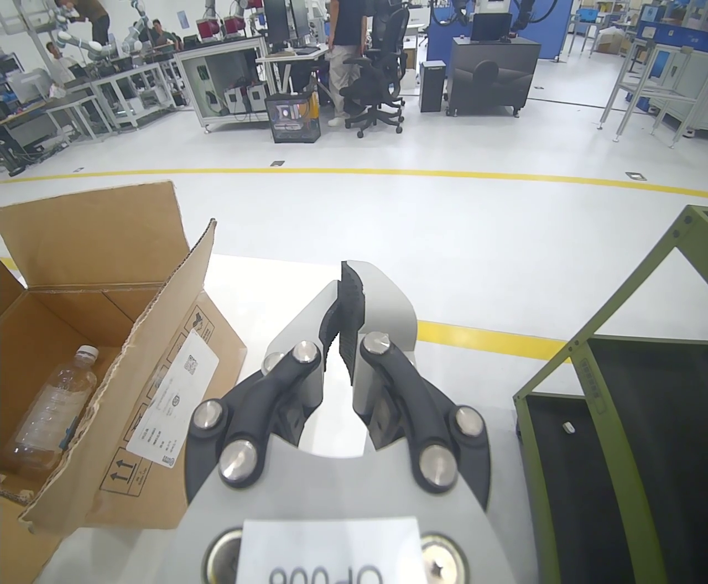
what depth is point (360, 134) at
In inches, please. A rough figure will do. 110 inches
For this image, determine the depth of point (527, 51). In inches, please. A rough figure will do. 93 inches
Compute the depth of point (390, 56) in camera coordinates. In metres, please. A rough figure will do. 2.19 metres
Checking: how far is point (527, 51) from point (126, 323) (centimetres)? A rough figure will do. 370 centimetres
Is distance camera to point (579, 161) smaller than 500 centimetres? Yes
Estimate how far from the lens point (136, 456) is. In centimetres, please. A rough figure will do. 23 centimetres
